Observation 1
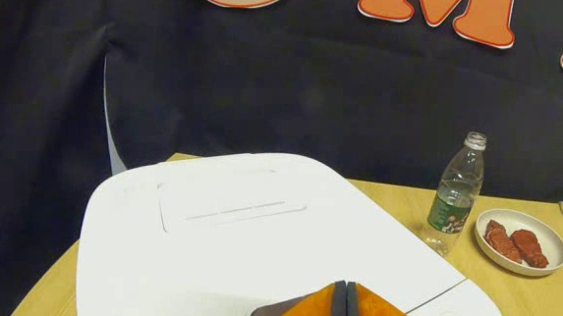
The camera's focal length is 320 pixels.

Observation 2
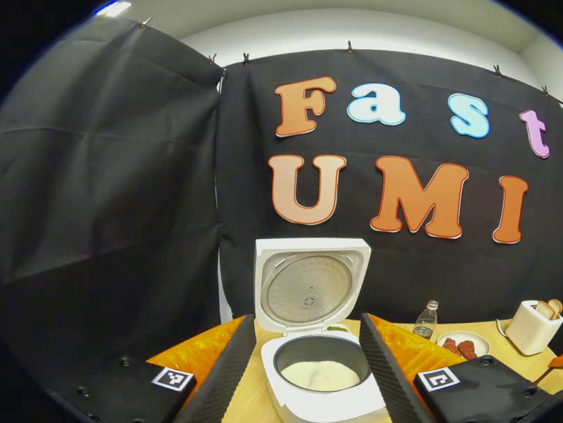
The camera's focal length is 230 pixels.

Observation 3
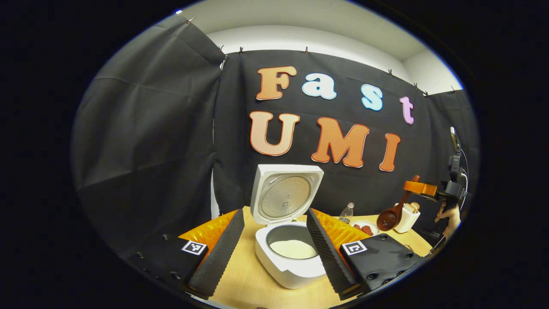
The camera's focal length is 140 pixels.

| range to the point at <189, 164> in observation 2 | 89.3 centimeters |
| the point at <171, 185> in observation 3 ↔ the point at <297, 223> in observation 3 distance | 64.3 centimeters |
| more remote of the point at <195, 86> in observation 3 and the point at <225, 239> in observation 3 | the point at <195, 86> in observation 3 |
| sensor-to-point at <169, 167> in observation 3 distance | 54.8 centimeters |
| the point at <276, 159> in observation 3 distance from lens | 87.9 centimeters |
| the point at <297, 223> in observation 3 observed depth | 44.8 centimeters |
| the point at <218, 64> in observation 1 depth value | 71.9 centimeters |
